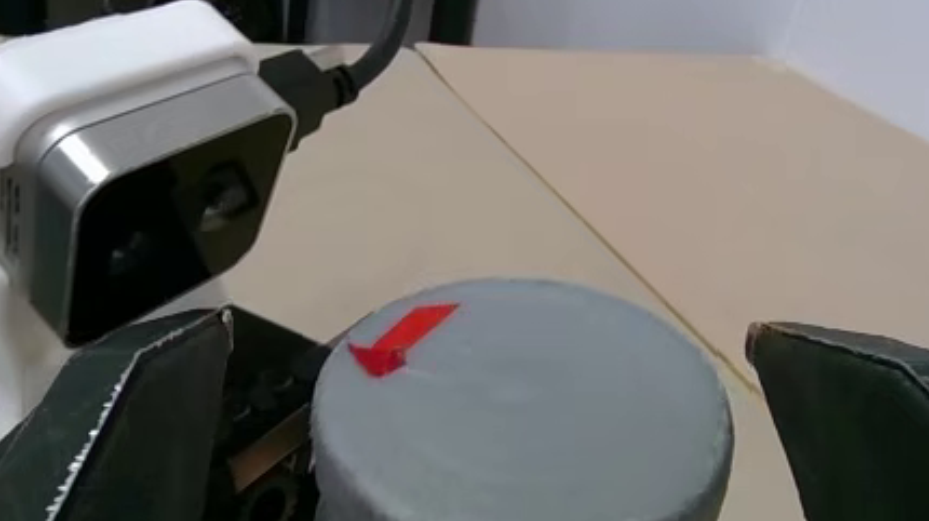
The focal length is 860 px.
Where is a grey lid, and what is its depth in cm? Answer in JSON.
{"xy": [517, 435], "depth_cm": 8.2}
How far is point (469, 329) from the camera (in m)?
0.091
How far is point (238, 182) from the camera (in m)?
0.139
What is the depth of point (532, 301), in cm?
9.7
